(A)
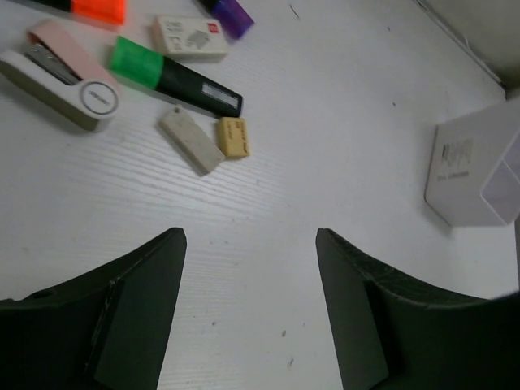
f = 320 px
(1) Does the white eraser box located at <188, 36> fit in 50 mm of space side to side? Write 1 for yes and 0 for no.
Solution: 1
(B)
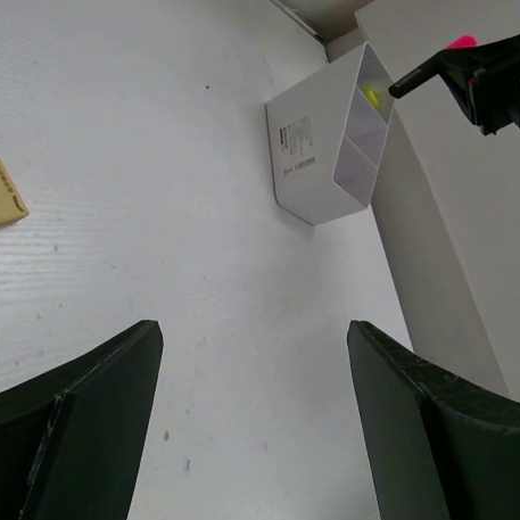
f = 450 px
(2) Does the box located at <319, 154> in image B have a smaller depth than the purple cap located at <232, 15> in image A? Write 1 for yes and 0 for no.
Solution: 0
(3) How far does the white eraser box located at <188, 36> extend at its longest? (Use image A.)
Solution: 58 mm.
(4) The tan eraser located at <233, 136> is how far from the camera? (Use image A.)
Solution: 260 mm.
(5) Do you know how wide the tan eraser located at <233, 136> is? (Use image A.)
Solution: 25 mm.
